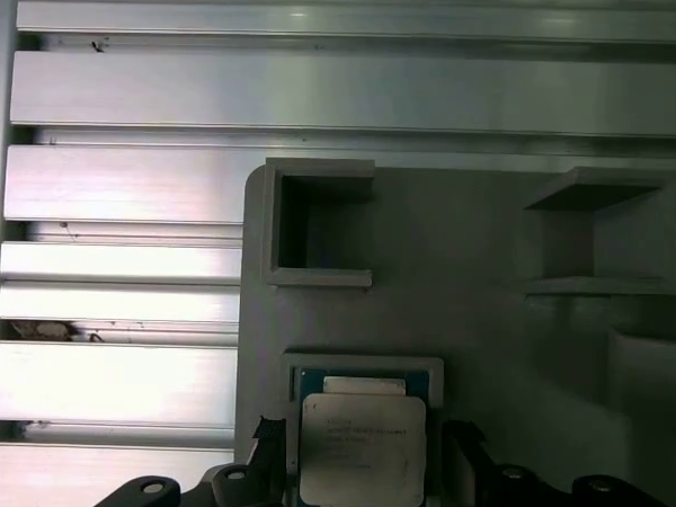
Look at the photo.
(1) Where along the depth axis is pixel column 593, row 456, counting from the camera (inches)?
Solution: around 6.5 in
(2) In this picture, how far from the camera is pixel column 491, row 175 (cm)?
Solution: around 17.3 cm
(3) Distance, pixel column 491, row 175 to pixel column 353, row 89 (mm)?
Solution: around 65 mm
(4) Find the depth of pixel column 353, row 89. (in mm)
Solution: around 183 mm
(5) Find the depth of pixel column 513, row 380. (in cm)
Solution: around 16.7 cm
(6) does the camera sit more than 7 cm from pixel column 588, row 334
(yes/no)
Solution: yes
